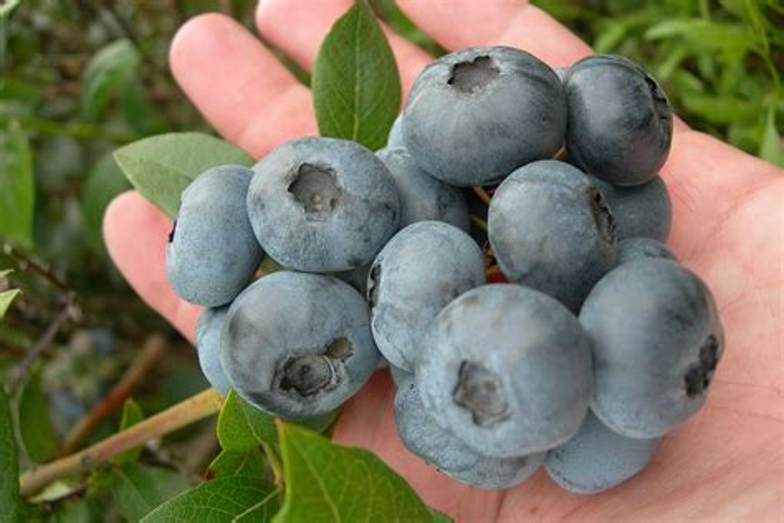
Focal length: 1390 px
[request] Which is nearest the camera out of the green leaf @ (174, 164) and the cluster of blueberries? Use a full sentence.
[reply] Looking at the green leaf @ (174, 164) and the cluster of blueberries, what sits nearer the lens is the cluster of blueberries.
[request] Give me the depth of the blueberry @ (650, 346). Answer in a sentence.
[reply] The distance from the camera to the blueberry @ (650, 346) comes out to 191mm.
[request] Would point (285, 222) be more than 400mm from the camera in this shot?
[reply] no
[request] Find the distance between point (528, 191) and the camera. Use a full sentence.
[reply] Seen from the camera, point (528, 191) lies at a depth of 199mm.
